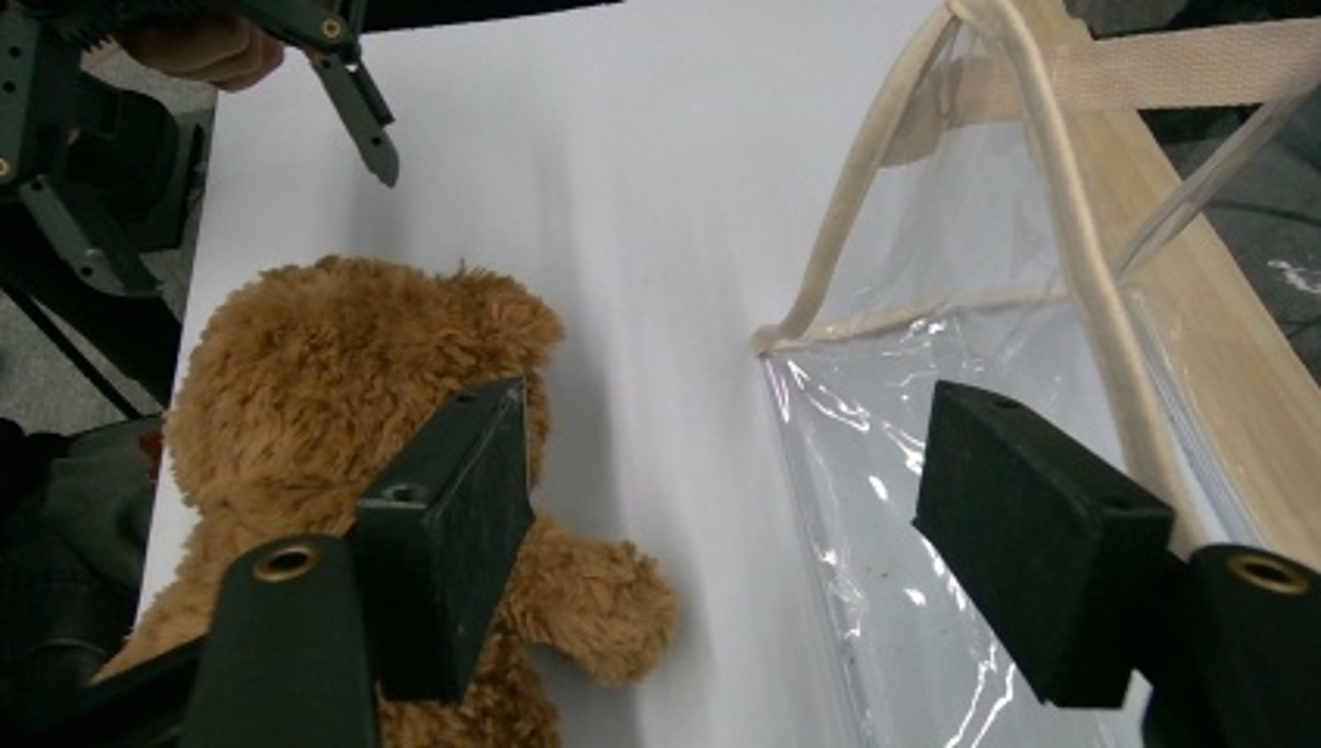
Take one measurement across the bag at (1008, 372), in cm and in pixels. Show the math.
Actual size ~ 29.3 cm
Edge pixels: (767, 372), (1306, 372)
Size in the image = 1306 - 767 = 539 px
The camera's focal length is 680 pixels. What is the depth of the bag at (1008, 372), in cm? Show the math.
Depth = focal length * actual size / size in the image = 680 * 29.3 / 539 = 37.0 cm
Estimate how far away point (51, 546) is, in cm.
37.6
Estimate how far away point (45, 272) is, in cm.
43.7
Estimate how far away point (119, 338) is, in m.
0.508
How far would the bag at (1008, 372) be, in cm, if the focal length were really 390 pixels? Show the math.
Depth = focal length * actual size / size in the image = 390 * 29.3 / 539 = 21.2 cm
